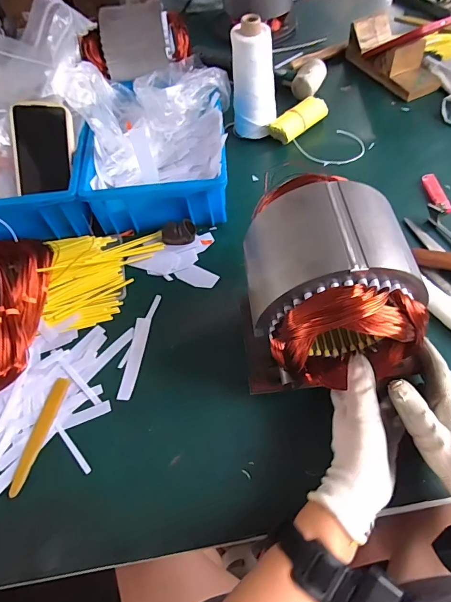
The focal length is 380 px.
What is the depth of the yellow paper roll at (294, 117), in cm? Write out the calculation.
Edge pixels: (273, 138), (324, 100)
Physical span ≈ 11.3 cm
Apparent span = √((324 − 273)² + (138 − 100)²) = 64 px
Distance = focal length × physical span / apparent span = 380 × 11.3 / 64 = 67.1 cm
